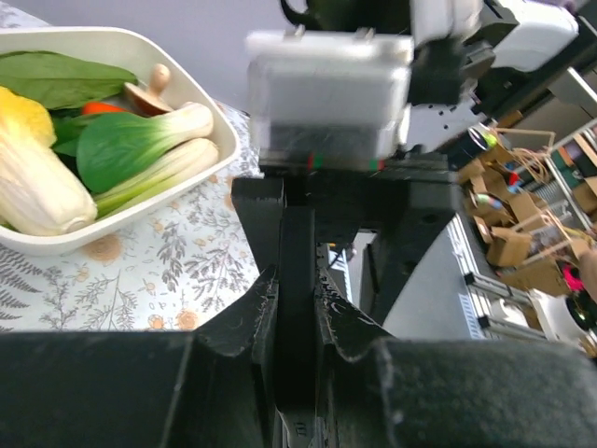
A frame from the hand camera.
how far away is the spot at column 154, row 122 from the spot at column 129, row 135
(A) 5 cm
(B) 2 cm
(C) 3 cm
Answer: (A)
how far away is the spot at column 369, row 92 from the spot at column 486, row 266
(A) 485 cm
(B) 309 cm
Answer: (B)
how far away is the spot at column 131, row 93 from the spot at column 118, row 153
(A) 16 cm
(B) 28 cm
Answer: (A)
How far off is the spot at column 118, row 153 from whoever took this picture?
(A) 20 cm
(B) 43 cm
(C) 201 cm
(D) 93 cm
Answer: (B)
